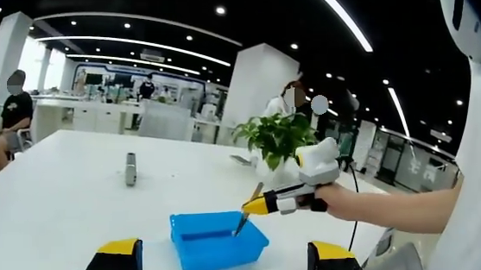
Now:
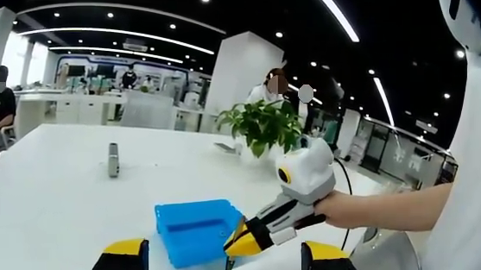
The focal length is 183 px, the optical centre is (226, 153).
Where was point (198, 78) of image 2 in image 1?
[215, 89]
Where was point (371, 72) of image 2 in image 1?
[386, 82]
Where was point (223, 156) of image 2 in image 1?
[239, 168]
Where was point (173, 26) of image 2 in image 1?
[189, 37]
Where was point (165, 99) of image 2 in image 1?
[182, 110]
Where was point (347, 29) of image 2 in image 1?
[360, 39]
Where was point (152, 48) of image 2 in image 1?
[169, 59]
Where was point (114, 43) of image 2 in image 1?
[131, 53]
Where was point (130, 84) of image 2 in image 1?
[148, 94]
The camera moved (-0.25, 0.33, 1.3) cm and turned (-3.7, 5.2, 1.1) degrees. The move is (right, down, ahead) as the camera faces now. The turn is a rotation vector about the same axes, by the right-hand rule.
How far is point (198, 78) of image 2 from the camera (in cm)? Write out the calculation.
Same point in image 1: (215, 89)
Lens distortion: too large to triangulate
Depth ≈ 501.5 cm
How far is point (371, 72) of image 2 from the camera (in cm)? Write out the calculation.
Same point in image 1: (386, 82)
Lens distortion: too large to triangulate
Depth ≈ 257.4 cm
